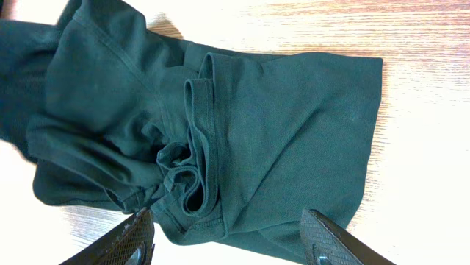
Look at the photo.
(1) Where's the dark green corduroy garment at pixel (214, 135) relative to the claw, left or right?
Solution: left
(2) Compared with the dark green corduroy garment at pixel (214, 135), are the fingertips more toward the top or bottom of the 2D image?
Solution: bottom
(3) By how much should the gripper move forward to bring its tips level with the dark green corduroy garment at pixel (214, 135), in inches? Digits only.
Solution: 4.6
